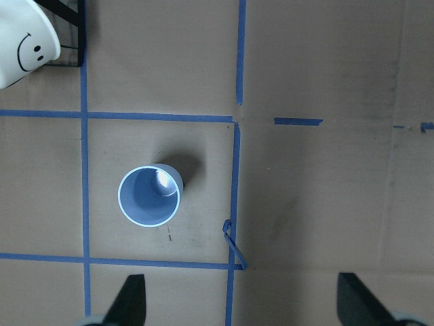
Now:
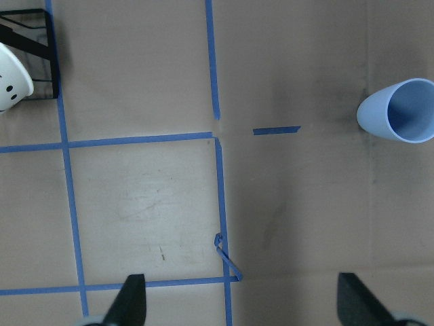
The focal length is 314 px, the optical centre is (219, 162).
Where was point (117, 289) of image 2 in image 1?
[121, 265]
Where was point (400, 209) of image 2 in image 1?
[415, 215]
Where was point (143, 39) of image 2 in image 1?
[173, 15]
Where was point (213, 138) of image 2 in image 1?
[233, 123]
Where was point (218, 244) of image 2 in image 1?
[226, 231]
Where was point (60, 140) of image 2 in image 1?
[79, 109]
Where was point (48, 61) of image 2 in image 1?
[76, 28]
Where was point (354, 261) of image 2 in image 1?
[362, 263]
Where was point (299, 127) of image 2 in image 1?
[321, 120]
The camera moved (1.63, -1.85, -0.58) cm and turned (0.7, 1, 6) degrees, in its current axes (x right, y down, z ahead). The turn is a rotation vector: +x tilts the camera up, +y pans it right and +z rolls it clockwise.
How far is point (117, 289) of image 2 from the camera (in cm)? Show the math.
Match in image 1: (121, 265)
Lens distortion: small
Corrected for the turn = (121, 265) rotated by (-0.7, -1, -6) degrees = (126, 280)
Shift in x = 126 - 117 = 9 px, too small to triangulate
Estimated depth ≈ 52.1 cm
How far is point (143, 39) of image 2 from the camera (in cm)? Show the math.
Match in image 1: (173, 15)
Lens distortion: small
Corrected for the turn = (173, 15) rotated by (-0.7, -1, -6) degrees = (153, 25)
Shift in y = 25 - 39 = -14 px
Pixels from centre = 25 - 162 = -137 px
Depth = (focal length × move down - pixels from centre × move ahead) / shift = (314 × (-1.85) - (-137) × (-0.58)) / (-14) = (-580.9 - 79.46) / (-14) = -660.36 / (-14) = 47.2 cm
